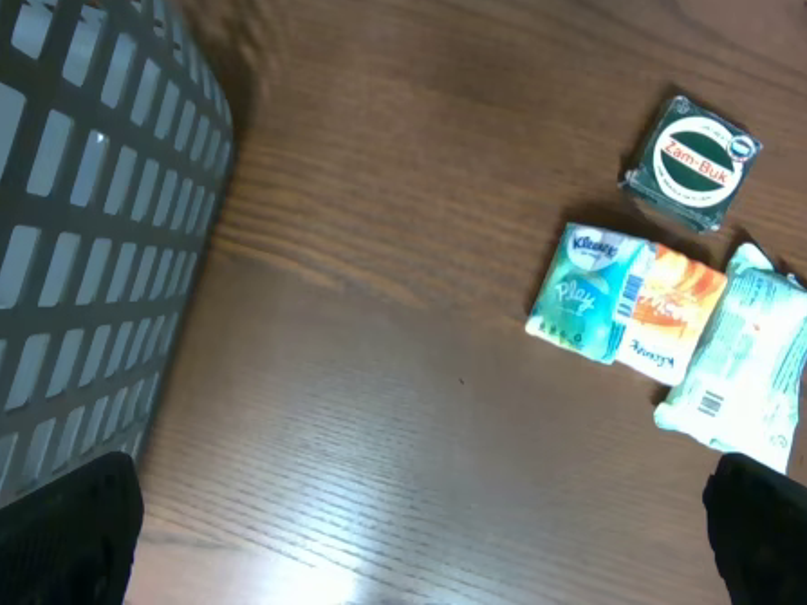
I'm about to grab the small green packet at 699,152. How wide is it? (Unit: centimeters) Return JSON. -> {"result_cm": 6.3}
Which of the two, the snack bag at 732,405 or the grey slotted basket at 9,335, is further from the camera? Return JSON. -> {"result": "snack bag"}
